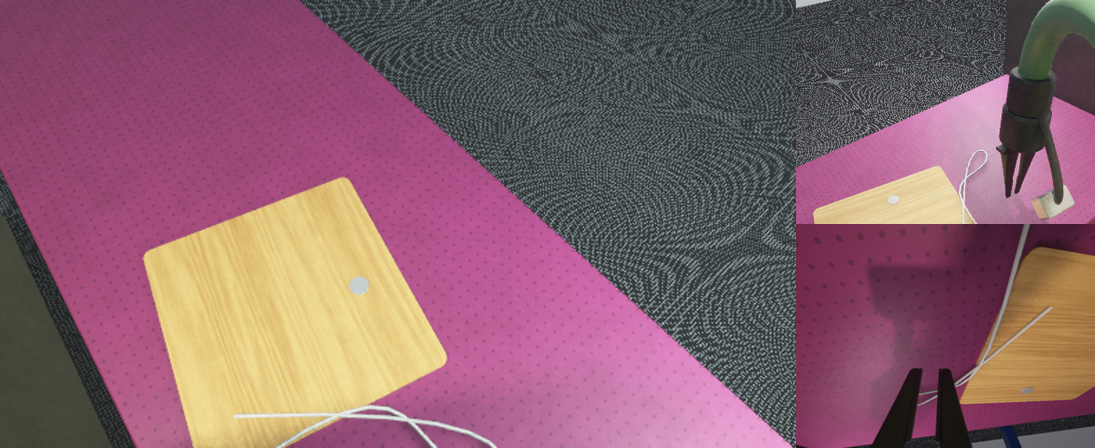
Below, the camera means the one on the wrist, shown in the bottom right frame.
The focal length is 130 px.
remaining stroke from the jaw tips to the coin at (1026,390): 2.6 inches
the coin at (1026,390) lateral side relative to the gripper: right
